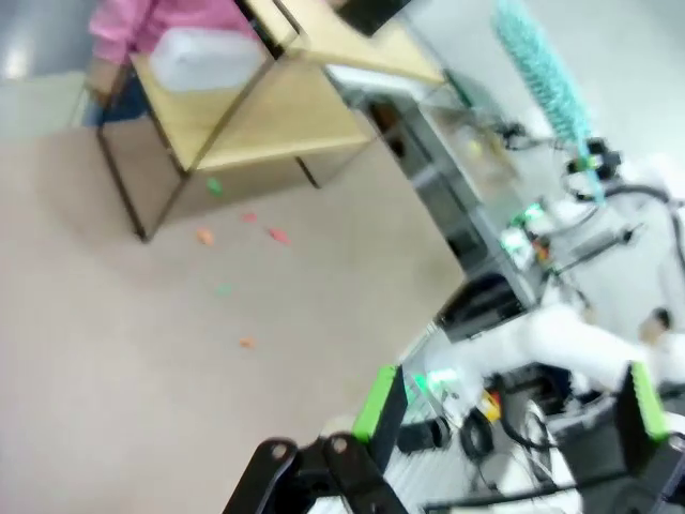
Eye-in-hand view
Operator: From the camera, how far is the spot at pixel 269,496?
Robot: About 0.3 ft from the camera.
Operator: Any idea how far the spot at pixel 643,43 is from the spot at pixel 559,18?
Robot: Looks like 1.7 ft.
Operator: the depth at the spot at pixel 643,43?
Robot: The spot at pixel 643,43 sits about 4.6 ft away.
